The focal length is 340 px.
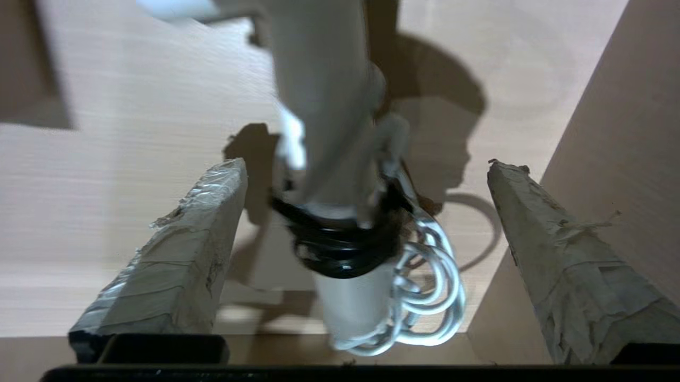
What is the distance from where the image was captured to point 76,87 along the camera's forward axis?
0.38 m

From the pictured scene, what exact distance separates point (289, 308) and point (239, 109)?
13.42 inches

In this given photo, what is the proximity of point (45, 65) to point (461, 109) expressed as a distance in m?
0.47

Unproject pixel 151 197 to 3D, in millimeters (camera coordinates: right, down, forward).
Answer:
(-251, 6, 451)

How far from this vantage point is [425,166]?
449 mm

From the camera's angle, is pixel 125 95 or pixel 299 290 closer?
pixel 125 95

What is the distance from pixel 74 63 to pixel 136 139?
0.10m

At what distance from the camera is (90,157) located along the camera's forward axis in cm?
41.6

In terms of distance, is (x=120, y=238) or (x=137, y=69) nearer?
(x=137, y=69)

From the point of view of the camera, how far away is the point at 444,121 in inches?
16.64

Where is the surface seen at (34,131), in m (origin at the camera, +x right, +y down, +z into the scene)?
(-0.356, -0.072, 0.393)

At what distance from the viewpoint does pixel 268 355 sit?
1.907ft

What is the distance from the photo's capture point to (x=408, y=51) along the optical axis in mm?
379

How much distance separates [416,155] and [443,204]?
0.300ft

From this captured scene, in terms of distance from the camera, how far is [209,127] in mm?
414

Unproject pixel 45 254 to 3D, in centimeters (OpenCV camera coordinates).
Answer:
(-41.0, 8.5, 47.0)

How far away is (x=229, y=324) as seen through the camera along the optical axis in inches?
22.64

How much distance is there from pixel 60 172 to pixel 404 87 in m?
0.43

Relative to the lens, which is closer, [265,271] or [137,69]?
[137,69]

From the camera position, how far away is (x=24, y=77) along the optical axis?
36.3 centimetres
